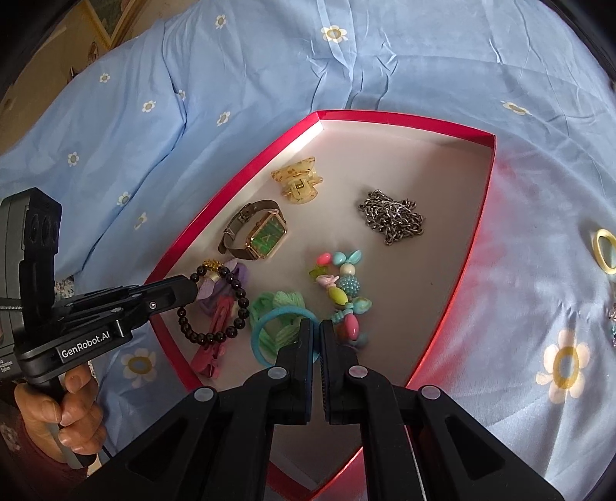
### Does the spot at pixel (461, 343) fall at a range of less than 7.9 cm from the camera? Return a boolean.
false

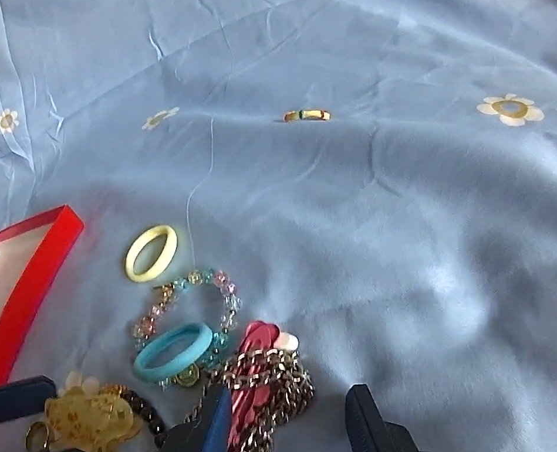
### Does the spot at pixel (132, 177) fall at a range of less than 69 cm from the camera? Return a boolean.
true

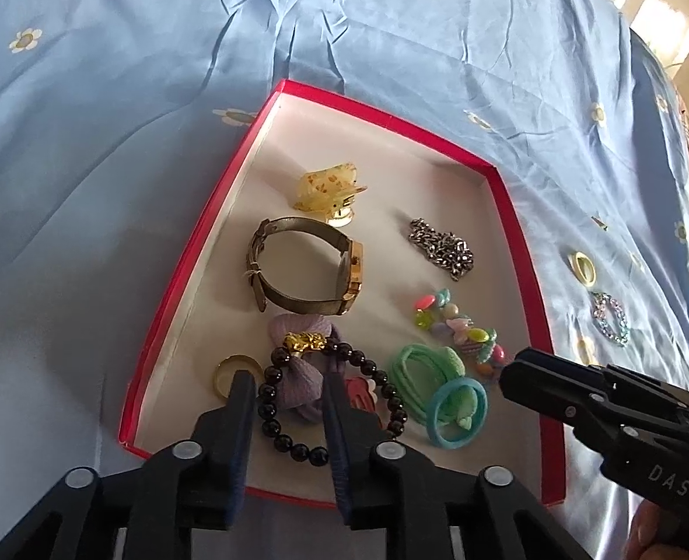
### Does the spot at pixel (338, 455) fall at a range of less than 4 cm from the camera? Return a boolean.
false

